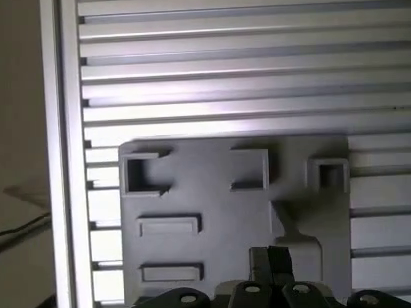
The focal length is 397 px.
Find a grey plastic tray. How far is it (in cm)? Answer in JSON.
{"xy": [217, 198], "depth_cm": 37.3}
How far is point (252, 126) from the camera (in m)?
0.378
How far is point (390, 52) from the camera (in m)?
0.373
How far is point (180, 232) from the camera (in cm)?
36.8
